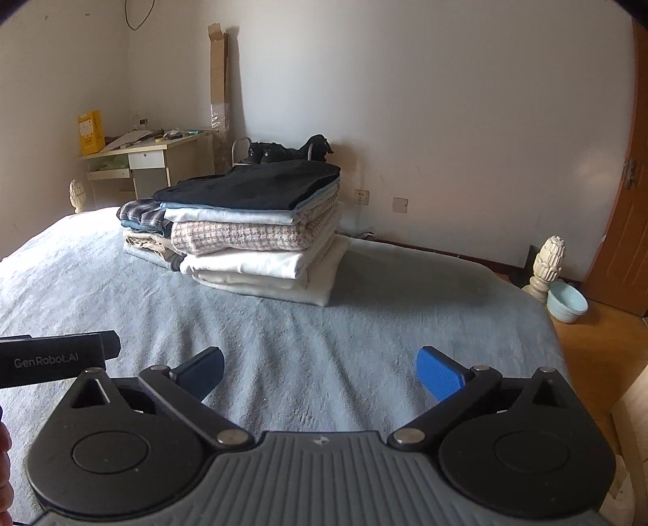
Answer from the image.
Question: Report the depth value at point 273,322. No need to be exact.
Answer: 0.49 m.

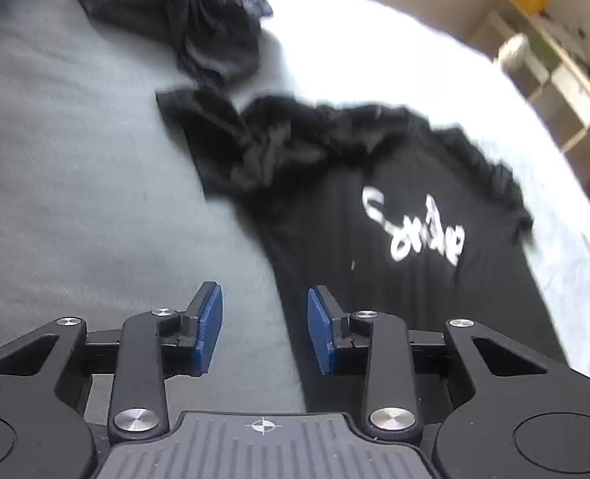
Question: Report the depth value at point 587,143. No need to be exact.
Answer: 1.42 m.

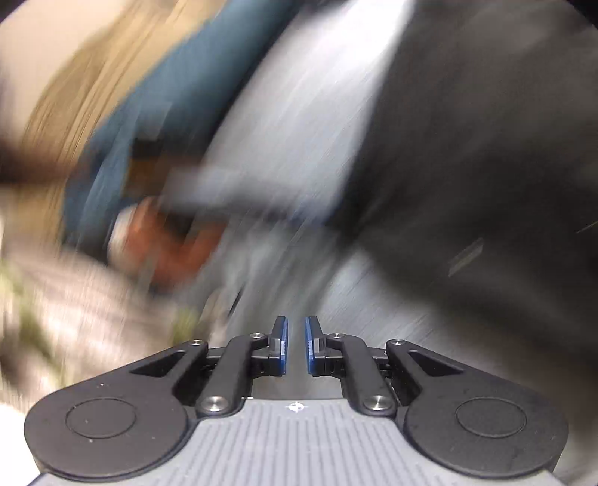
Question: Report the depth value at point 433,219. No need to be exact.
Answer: 0.19 m.

